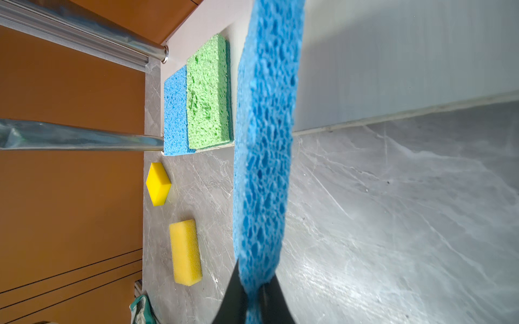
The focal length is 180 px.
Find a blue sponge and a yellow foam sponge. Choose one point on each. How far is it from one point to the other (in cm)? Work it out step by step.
Blue sponge: pixel (175, 84), depth ≈ 28.0 cm
Yellow foam sponge: pixel (182, 230), depth ≈ 37.2 cm
Gap across the image ≈ 24.5 cm
Depth gap = 37.2 − 28.0 = 9.2 cm
Straight-line distance = √(gap across the image² + depth gap²) = √(24.5² + 9.2²) = 26.2 cm
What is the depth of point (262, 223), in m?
0.064
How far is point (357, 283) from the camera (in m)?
0.180
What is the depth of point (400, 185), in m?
0.159
